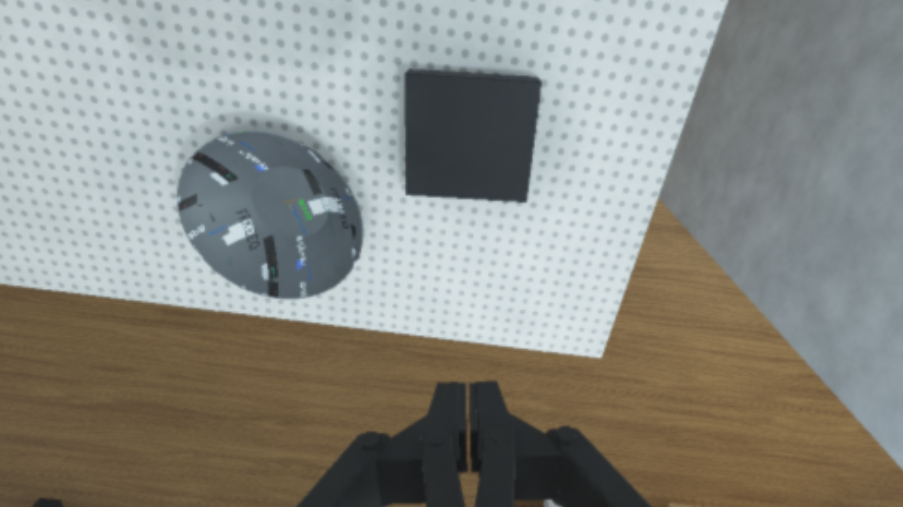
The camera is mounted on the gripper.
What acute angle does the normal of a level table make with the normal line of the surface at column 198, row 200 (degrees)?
49
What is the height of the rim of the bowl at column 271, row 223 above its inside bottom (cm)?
4.9
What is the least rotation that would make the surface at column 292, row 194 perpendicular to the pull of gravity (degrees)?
0
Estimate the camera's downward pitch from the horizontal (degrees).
61
